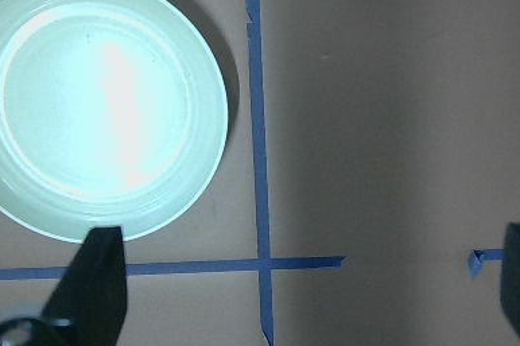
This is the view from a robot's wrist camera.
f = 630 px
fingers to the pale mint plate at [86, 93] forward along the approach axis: 29 cm
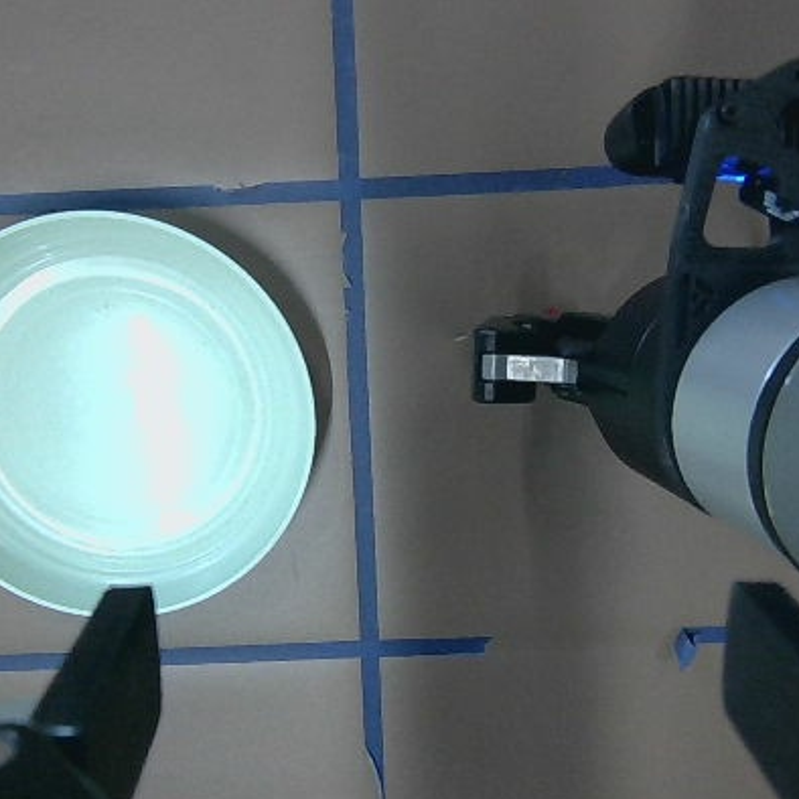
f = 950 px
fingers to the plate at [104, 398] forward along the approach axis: 30 cm
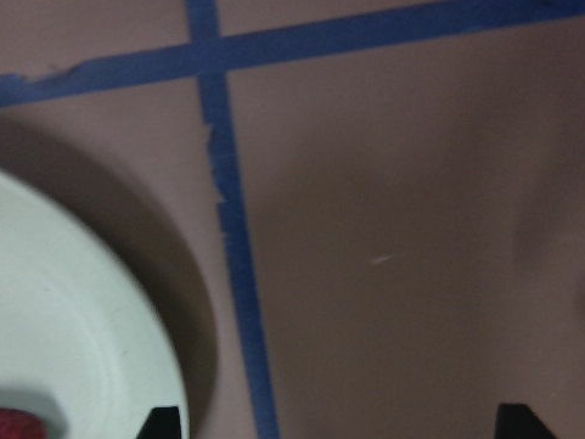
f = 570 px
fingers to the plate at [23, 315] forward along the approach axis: 6 cm
